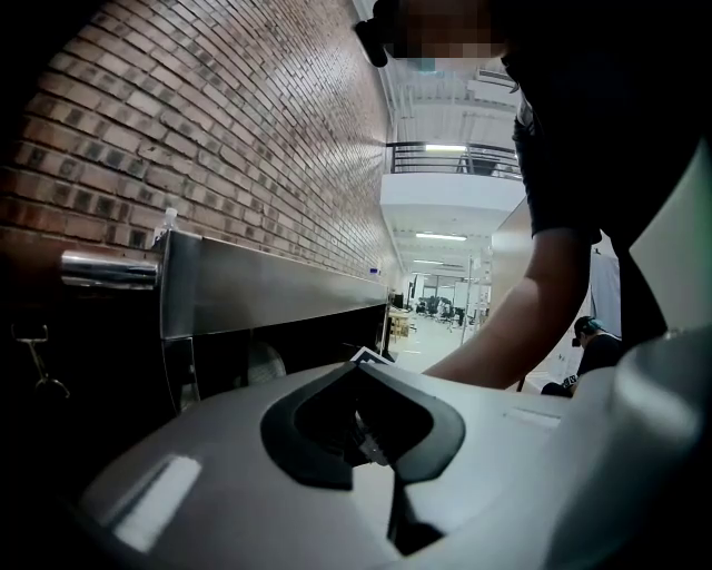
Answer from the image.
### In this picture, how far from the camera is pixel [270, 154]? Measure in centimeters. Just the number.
62.0

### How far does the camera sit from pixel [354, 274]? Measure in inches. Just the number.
74.9

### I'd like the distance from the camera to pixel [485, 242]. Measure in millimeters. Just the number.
3376

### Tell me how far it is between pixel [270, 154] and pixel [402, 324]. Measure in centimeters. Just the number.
394.3

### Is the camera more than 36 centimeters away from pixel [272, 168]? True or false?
True.

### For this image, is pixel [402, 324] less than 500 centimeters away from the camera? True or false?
True.

